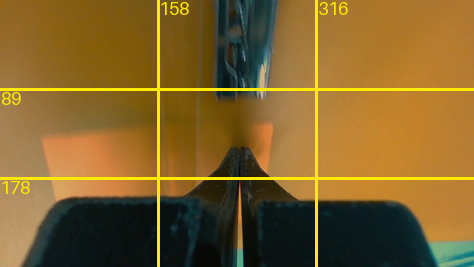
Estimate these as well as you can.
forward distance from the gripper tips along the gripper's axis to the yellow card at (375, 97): 21mm
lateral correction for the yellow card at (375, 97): right
